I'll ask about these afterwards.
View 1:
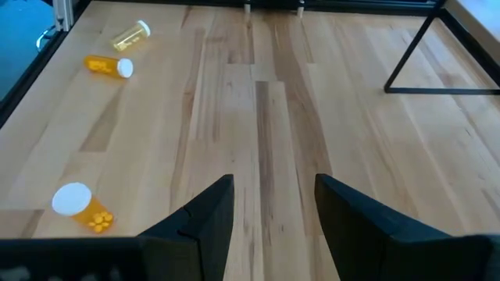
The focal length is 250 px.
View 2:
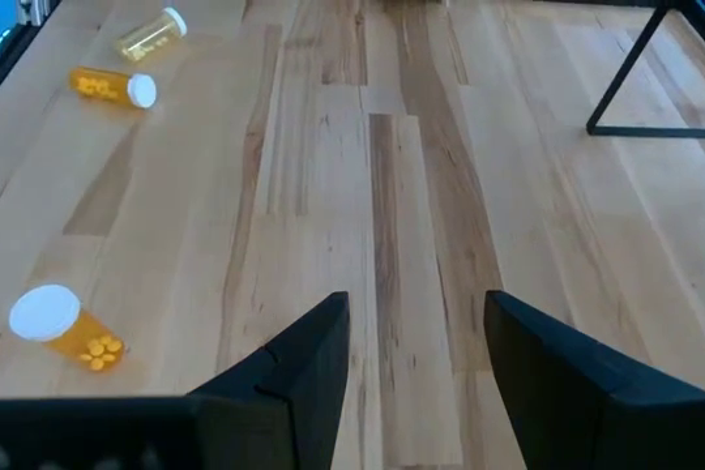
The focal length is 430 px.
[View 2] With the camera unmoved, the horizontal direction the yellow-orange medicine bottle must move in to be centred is right.
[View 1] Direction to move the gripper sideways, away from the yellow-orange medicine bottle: right.
